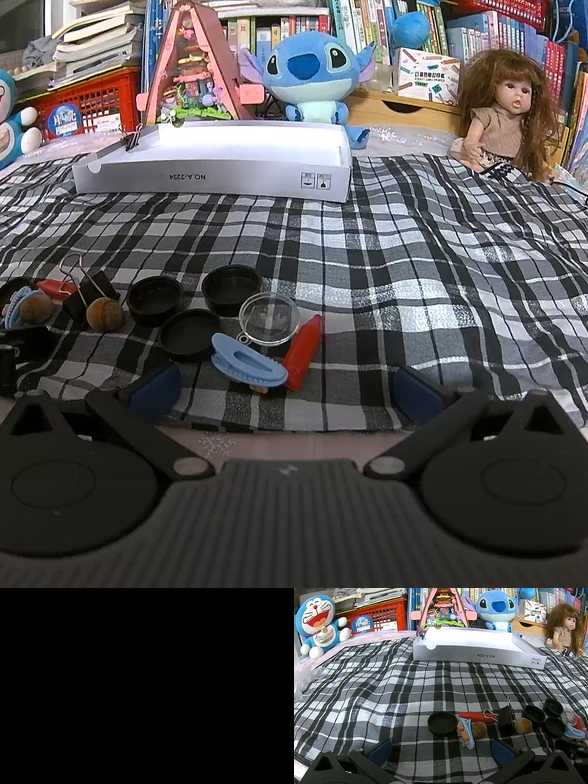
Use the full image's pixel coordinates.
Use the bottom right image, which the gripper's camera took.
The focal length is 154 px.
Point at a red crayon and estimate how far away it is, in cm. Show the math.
Location: (474, 716)
Opposite edges: (460, 717), (497, 717)
Apparent size = 497 − 460 = 37 px
Physical size ≈ 4.4 cm
Distance = focal length × physical size ÷ apparent size = 154 × 4.4 ÷ 37 = 18.3 cm
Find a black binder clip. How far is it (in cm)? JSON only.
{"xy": [506, 718], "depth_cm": 16.5}
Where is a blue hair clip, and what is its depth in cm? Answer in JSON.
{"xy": [466, 732], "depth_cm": 14.6}
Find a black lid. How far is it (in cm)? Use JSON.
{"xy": [442, 725], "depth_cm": 16.8}
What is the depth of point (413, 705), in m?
0.20
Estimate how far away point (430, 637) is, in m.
0.42
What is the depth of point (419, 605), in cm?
49.5
